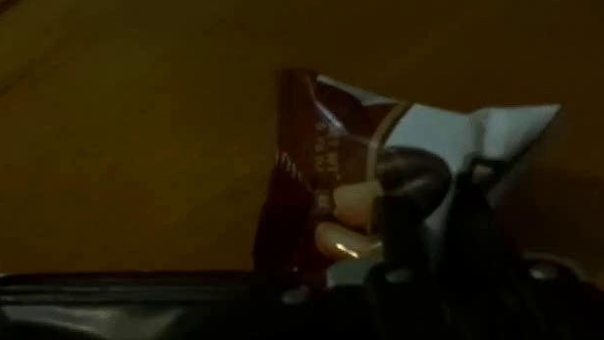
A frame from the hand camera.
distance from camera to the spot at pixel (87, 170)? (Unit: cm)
~21.0 centimetres.
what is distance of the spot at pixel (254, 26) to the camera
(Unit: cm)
~20.4 centimetres.
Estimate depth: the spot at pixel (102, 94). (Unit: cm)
~20.8 centimetres.
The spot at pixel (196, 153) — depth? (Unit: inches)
~8.2 inches.
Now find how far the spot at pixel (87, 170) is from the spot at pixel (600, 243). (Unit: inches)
~5.7 inches.
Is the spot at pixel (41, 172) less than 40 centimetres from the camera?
Yes.
